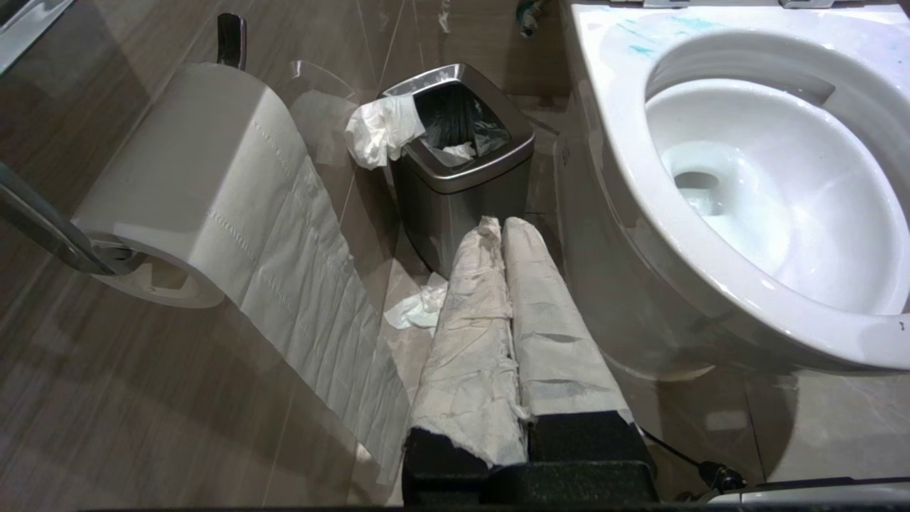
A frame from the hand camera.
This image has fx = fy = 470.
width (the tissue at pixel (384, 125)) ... 107 mm
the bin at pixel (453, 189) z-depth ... 642 mm
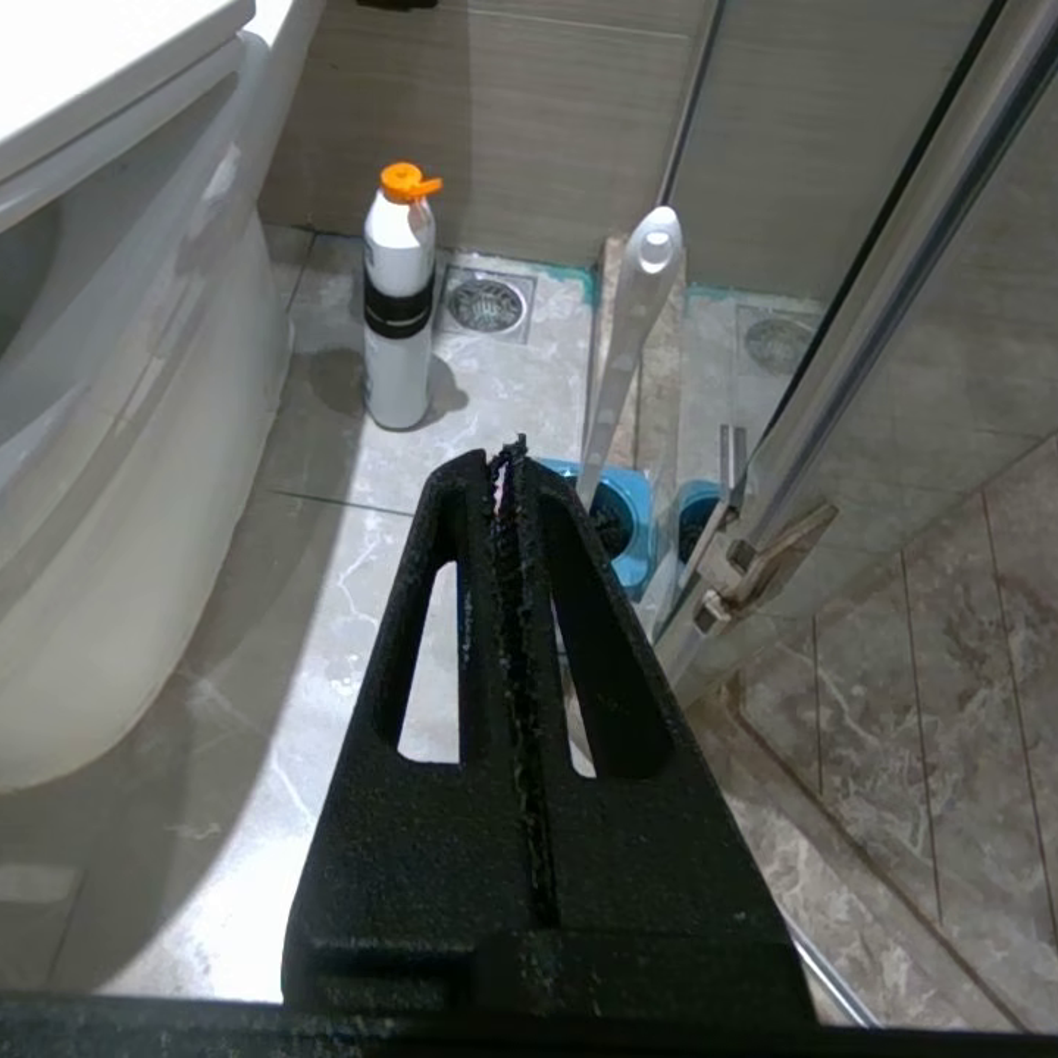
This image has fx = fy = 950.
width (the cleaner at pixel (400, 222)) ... 60 mm
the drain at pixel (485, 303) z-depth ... 1041 mm
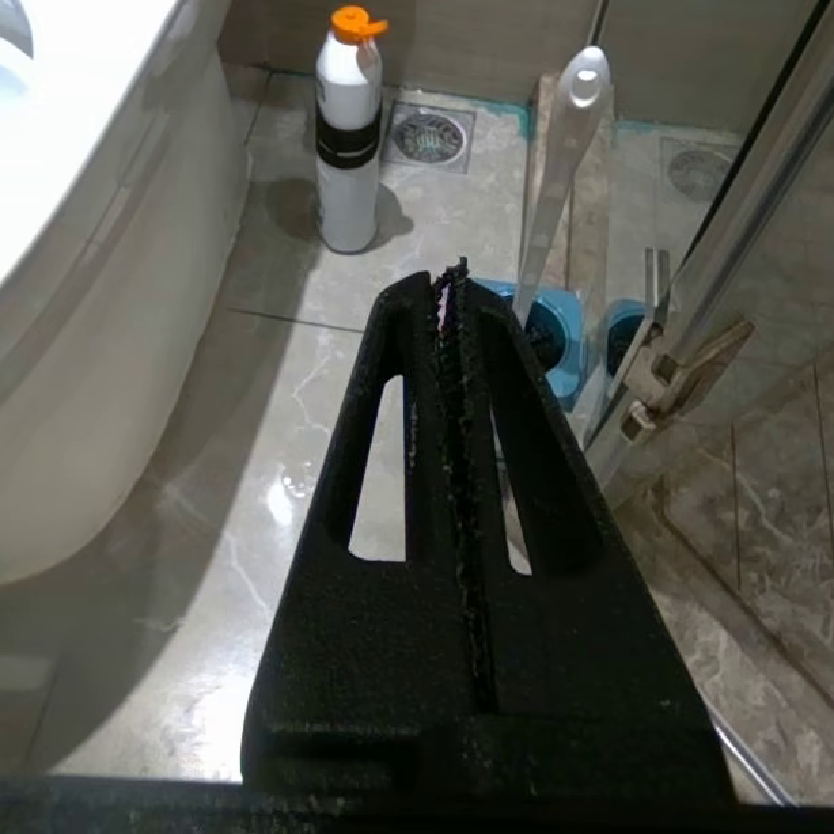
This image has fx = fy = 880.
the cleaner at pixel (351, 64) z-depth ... 739 mm
